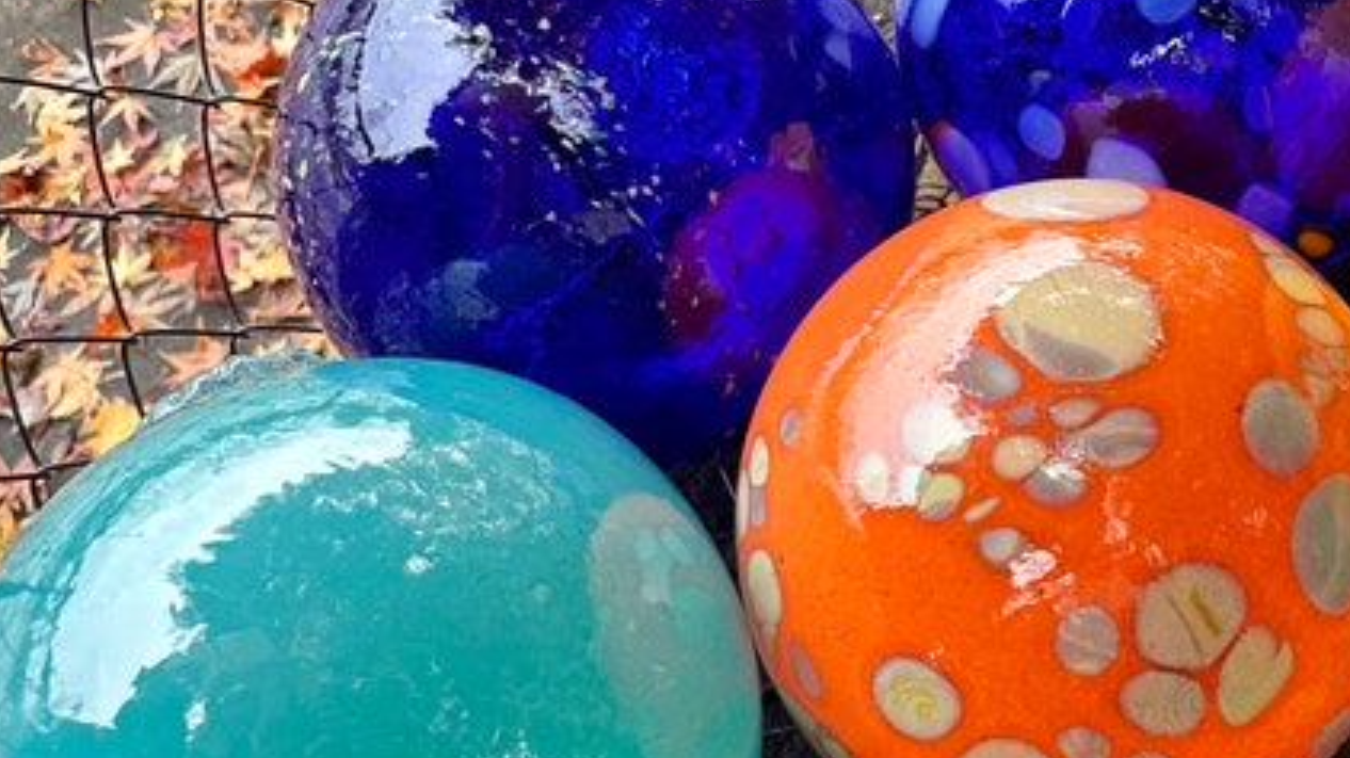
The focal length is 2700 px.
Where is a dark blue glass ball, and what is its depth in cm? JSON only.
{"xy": [590, 142], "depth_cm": 50.7}
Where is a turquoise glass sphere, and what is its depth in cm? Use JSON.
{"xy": [347, 750], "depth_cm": 43.2}
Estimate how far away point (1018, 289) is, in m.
0.47
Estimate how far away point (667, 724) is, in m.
0.46
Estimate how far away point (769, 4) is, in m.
0.53
